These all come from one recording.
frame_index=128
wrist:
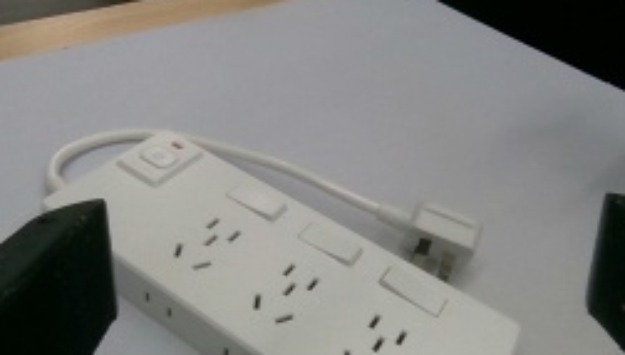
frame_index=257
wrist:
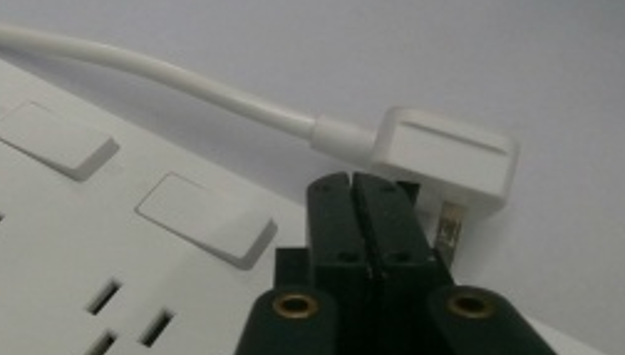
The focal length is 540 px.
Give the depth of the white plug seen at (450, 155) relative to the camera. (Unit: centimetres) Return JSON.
{"result_cm": 13.2}
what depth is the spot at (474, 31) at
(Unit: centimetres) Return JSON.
{"result_cm": 23.0}
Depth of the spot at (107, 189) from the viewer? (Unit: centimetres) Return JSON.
{"result_cm": 12.1}
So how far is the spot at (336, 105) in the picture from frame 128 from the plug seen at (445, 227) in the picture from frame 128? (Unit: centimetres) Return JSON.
{"result_cm": 16.3}
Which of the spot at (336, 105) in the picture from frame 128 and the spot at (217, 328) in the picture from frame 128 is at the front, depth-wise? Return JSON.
{"result": "spot at (217, 328) in the picture from frame 128"}
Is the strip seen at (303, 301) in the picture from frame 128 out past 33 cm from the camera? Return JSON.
{"result": false}
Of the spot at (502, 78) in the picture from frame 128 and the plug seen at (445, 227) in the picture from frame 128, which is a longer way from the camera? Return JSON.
{"result": "spot at (502, 78) in the picture from frame 128"}
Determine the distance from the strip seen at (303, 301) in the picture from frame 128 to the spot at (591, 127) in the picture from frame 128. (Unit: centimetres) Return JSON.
{"result_cm": 32.6}
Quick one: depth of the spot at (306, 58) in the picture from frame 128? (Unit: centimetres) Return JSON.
{"result_cm": 45.4}
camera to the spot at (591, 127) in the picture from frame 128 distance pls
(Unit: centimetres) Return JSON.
{"result_cm": 44.1}
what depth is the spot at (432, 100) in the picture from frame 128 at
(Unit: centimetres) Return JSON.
{"result_cm": 43.3}
